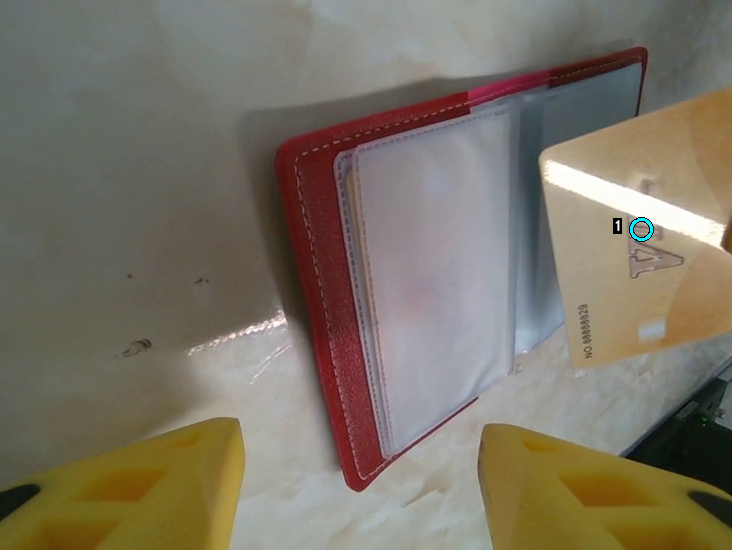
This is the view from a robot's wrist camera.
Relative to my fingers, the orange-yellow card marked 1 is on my right.
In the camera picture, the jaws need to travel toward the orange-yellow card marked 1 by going up.
